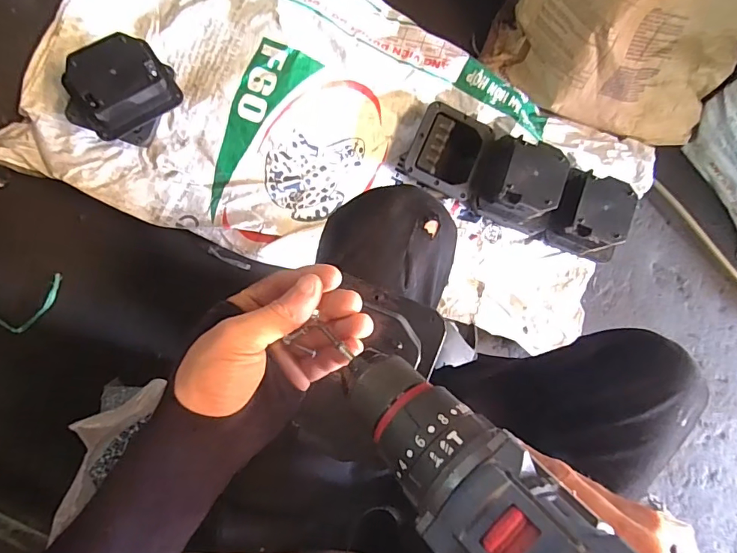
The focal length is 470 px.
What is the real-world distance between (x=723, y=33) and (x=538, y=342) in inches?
23.59

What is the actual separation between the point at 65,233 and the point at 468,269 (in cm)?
68.6

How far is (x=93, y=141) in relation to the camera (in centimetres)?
78.0

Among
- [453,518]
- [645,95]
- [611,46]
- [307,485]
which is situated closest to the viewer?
[453,518]

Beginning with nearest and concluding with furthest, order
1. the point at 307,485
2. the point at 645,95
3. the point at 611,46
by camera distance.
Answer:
1. the point at 307,485
2. the point at 611,46
3. the point at 645,95

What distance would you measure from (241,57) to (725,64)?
0.839m

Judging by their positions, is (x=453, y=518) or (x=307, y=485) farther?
(x=307, y=485)

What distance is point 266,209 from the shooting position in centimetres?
81.0

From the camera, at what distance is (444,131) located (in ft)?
2.704

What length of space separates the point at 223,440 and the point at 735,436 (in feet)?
3.546

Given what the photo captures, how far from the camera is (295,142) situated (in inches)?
32.17

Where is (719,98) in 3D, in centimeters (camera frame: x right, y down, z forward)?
(64.7, -32.7, 85.6)

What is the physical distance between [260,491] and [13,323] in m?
0.612

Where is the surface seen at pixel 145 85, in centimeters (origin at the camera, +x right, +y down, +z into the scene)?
(-34.5, -29.5, 72.2)

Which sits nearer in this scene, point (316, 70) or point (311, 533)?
point (311, 533)

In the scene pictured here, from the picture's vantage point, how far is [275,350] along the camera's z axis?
29.6 centimetres

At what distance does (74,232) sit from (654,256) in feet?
3.536

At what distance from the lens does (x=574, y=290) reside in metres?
0.883

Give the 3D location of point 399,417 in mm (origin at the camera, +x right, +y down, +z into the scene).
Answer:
(14, 65, 213)

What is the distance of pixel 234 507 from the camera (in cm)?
39.3

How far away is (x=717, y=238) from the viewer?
98.0 centimetres

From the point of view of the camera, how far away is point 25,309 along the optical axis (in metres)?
0.764

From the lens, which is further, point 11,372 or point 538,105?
point 538,105
